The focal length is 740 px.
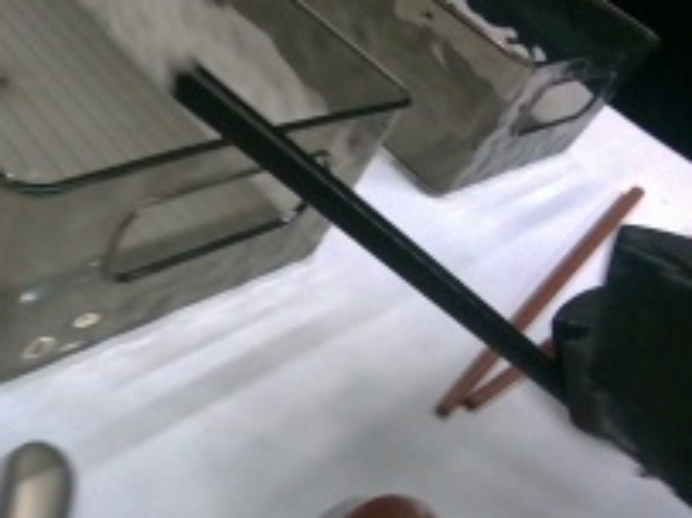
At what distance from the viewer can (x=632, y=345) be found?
0.09 meters

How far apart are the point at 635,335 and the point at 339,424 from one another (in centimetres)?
16.8

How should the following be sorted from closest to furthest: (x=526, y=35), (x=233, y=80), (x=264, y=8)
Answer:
(x=264, y=8), (x=233, y=80), (x=526, y=35)

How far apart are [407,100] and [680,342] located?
18.1 centimetres

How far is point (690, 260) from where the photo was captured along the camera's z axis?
8.3 centimetres

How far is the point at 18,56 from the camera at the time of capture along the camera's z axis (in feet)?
0.99

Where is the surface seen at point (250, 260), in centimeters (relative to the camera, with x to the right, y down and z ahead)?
(-3.3, 0.1, 25.5)

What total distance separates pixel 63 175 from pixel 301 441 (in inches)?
5.09

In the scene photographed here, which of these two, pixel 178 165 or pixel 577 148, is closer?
pixel 178 165

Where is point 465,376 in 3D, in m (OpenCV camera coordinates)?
(0.042, 0.043, 0.288)

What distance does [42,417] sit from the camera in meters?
0.20

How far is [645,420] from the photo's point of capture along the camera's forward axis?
88 mm

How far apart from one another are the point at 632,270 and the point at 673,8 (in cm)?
106.4

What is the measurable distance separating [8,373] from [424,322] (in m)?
0.16

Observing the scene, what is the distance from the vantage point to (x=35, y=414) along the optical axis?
0.20 m

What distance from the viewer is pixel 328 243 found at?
1.014ft

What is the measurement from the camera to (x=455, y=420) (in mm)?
271

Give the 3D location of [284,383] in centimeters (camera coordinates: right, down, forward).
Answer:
(-2.1, 4.1, 24.7)

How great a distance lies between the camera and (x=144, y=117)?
0.31 meters

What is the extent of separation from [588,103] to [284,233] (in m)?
0.23

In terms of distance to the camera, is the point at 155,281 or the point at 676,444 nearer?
the point at 676,444

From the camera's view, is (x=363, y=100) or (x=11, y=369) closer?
(x=11, y=369)

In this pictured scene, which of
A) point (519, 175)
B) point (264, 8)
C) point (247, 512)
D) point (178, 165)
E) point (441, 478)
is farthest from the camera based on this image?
point (519, 175)
